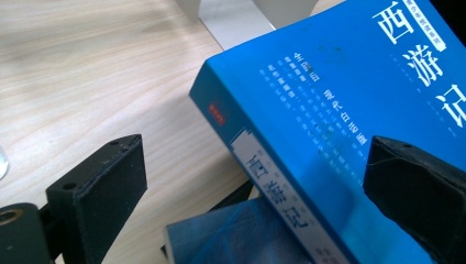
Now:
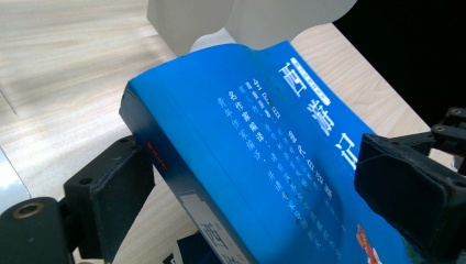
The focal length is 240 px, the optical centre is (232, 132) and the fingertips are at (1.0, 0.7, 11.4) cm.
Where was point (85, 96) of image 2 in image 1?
[79, 55]
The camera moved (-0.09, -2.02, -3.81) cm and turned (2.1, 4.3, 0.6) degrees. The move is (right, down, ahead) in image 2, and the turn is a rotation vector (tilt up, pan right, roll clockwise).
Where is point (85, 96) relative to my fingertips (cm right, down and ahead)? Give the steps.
In image 1: (79, 55)
Lens distortion: small
Corrected for the turn = (79, 55) rotated by (-2.1, -4.3, -0.6) degrees = (53, 63)
Shift in y = 63 − 96 = -33 px
Pixels from centre = 63 − 132 = -69 px
Depth = (focal length × move down − pixels from centre × move ahead) / shift = (240 × (-2.02) − (-69) × (-3.81)) / (-33) = (-484.8 − 262.89) / (-33) = -747.69 / (-33) = 22.7 cm
Right of the camera ≈ -14.1 cm
Down from the camera ≈ -3.4 cm
From the fingertips = (right, down, depth) − fingertips = (-14.1, -3.4, 22.7) − (1.0, 0.7, 11.4) = (-15.1, -4.1, 11.3) cm
Is that point where the fingertips would close? no
